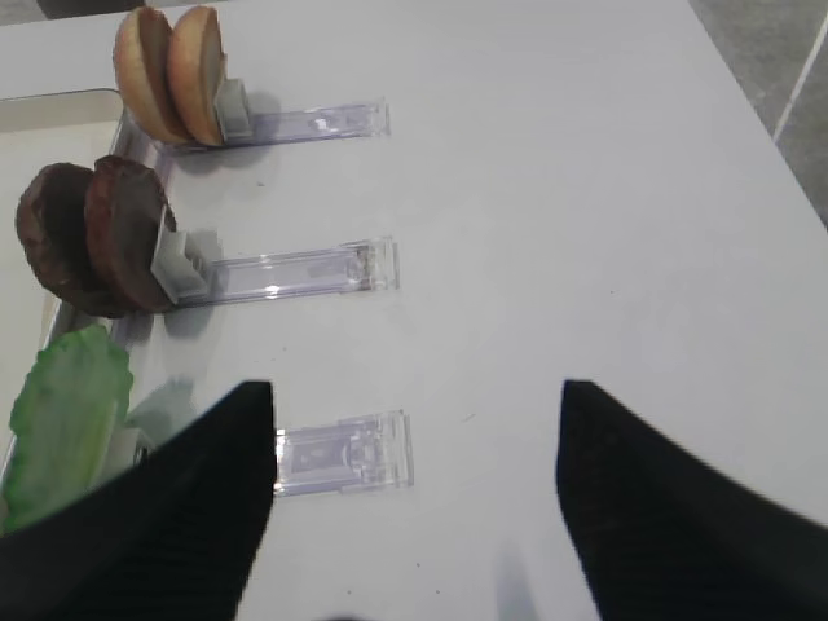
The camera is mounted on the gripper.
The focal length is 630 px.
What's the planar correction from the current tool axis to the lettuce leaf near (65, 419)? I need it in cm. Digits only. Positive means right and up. -14.7, -8.1
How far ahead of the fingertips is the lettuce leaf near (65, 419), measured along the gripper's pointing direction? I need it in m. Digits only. 0.126
